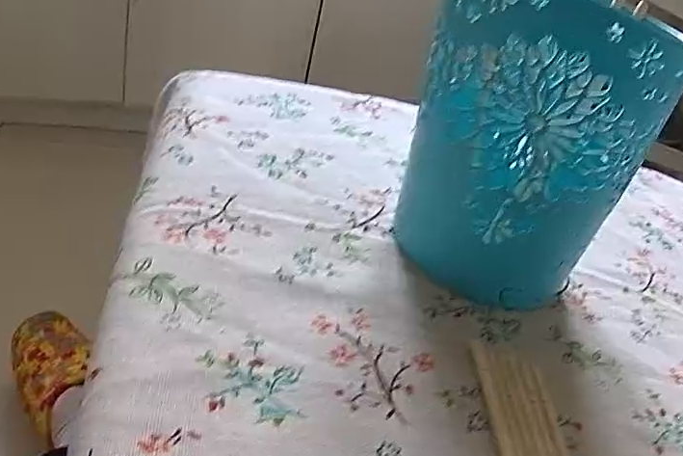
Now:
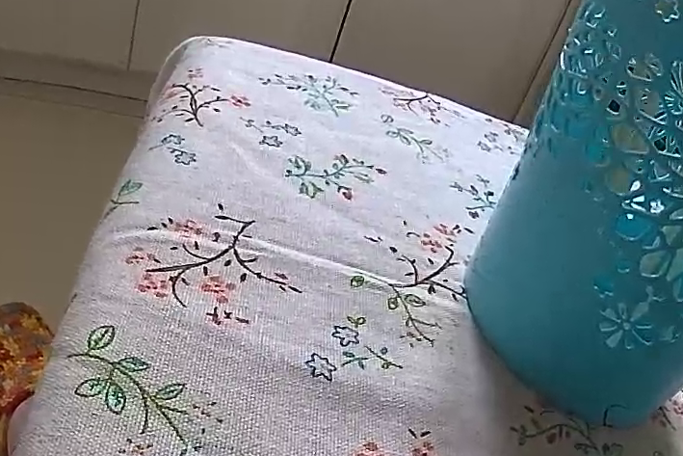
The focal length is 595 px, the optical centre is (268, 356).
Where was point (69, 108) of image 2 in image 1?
[73, 145]
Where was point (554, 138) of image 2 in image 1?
[425, 110]
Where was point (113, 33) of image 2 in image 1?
[106, 73]
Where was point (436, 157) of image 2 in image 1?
[374, 143]
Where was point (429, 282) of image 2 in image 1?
[364, 225]
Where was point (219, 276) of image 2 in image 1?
[215, 228]
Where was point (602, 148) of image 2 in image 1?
[449, 110]
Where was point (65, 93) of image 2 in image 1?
[67, 132]
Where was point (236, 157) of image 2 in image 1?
[222, 157]
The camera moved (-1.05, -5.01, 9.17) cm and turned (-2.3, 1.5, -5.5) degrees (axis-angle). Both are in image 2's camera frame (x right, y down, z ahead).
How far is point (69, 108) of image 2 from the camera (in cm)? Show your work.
In image 1: (73, 145)
Lens distortion: too large to triangulate
Depth by eye ≈ 104.5 cm
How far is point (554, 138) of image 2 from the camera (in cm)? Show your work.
In image 1: (425, 110)
Lens distortion: too large to triangulate
Depth by eye ≈ 16.1 cm
